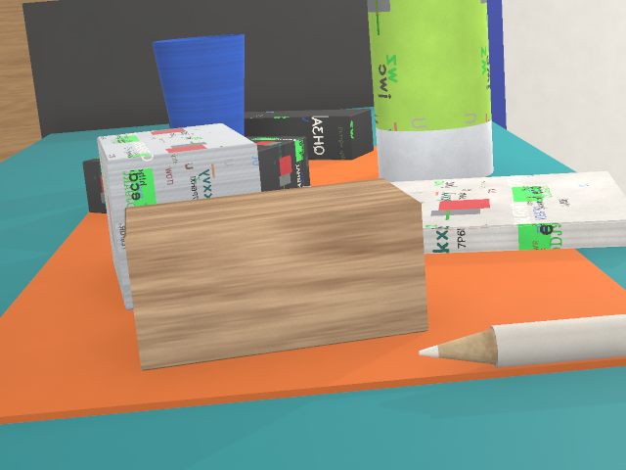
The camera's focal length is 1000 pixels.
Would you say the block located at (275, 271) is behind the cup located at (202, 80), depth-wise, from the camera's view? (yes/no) No
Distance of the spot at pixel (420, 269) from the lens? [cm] 41.4 centimetres
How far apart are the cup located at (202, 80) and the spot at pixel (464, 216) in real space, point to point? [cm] 34.3 centimetres
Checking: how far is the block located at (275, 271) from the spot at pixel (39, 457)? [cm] 11.8 centimetres
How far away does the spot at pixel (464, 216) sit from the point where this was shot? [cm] 56.0 centimetres
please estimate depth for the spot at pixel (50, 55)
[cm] 125.6 centimetres
